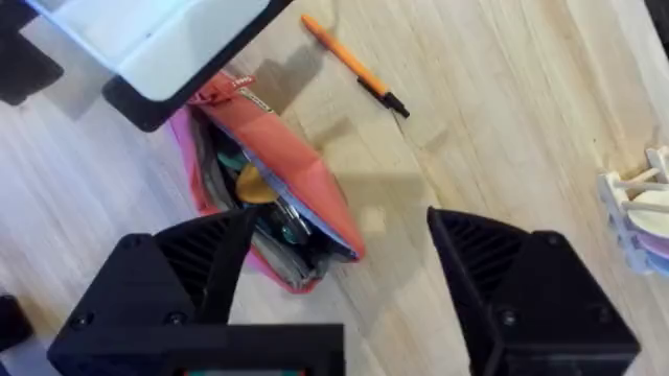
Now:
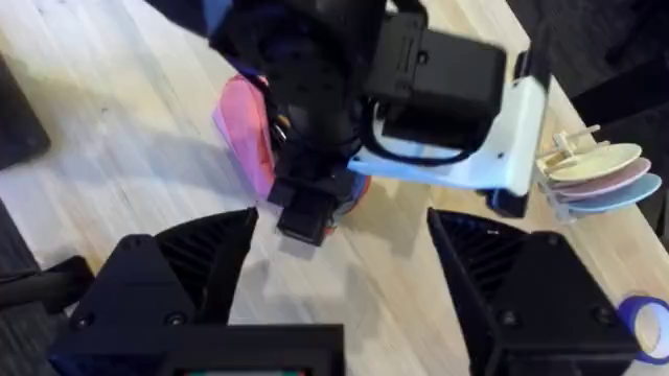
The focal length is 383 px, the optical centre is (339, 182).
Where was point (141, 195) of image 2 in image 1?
[77, 222]
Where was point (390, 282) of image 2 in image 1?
[388, 336]
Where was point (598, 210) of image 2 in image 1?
out of view
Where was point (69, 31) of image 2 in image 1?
out of view
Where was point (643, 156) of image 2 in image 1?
out of view
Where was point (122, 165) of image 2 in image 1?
[52, 183]
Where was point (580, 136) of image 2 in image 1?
out of view
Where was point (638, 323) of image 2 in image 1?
out of view
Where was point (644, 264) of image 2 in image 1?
out of view
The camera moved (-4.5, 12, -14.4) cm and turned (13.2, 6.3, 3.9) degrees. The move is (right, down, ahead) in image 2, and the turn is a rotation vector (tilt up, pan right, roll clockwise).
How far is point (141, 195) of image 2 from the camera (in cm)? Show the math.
In image 1: (77, 222)
Lens distortion: small
Without the rotation = (77, 222) rotated by (-13.2, -6.3, -3.9) degrees = (-3, 346)
Shift in y = 346 - 195 = 151 px
Pixels from centre = 346 - 182 = 164 px
Depth = (focal length × move down - pixels from centre × move ahead) / shift = (383 × 12 - 164 × (-14.4)) / 151 = (4596 - (-2361.6)) / 151 = 6957.6 / 151 = 46.1 cm
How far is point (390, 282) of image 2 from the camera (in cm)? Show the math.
In image 1: (388, 336)
Lens distortion: small
Without the rotation = (388, 336) rotated by (-13.2, -6.3, -3.9) degrees = (364, 446)
Shift in y = 446 - 282 = 164 px
Pixels from centre = 446 - 182 = 264 px
Depth = (focal length × move down - pixels from centre × move ahead) / shift = (383 × 12 - 264 × (-14.4)) / 164 = (4596 - (-3801.6)) / 164 = 8397.6 / 164 = 51.2 cm
